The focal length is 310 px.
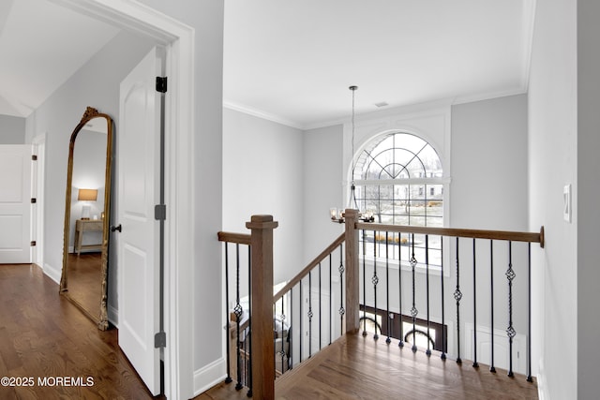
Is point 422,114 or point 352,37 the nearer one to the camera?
point 352,37

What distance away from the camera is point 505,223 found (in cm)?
419

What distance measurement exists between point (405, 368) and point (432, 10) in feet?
8.93

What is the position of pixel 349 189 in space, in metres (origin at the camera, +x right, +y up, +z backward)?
(0.91, 0.19, -5.69)

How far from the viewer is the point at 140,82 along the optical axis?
2.01 m

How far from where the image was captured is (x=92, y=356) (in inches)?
83.1

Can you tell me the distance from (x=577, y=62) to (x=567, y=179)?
1.24ft

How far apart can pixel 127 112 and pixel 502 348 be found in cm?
525

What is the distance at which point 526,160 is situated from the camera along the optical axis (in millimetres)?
4016

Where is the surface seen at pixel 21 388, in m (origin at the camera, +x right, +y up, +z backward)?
(-1.59, -1.07, -1.75)

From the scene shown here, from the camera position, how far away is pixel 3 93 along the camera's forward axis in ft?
14.8

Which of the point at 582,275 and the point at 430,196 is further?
the point at 430,196

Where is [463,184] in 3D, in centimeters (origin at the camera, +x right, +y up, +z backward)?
(242, 24, -455)

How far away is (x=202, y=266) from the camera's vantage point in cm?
179

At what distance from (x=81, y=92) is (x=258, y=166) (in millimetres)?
2703

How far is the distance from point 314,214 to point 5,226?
507cm

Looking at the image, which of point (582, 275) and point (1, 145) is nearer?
point (582, 275)

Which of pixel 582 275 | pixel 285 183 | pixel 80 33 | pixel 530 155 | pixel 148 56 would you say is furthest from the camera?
pixel 285 183

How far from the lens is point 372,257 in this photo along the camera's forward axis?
5480mm

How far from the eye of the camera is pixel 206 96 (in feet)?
6.02

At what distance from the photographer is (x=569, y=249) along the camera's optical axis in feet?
3.31

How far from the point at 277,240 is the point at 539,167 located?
4.14m

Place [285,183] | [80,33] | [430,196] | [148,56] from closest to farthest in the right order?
[148,56] < [80,33] < [430,196] < [285,183]
